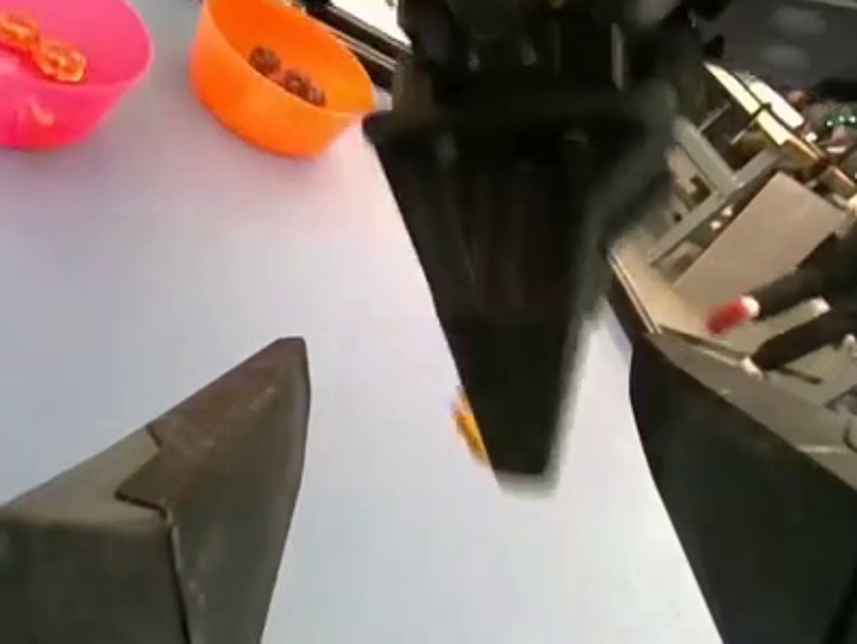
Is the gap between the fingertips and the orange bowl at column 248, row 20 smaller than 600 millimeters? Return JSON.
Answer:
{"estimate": true}
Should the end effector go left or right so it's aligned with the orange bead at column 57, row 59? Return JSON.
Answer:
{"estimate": "left"}
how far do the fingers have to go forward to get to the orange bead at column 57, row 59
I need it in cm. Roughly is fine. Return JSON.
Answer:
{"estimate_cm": 26}
